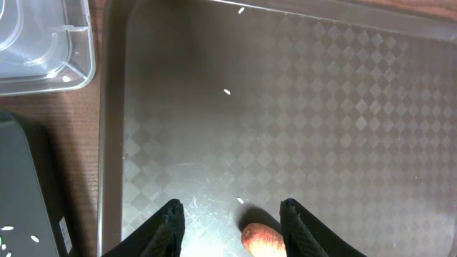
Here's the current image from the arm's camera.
* **sideways alignment to the orange carrot near (262, 240) (cm; count left as positive):** -2.8
* **the orange carrot near (262, 240) forward offset from the gripper tips along the gripper's axis (cm):** 6.4
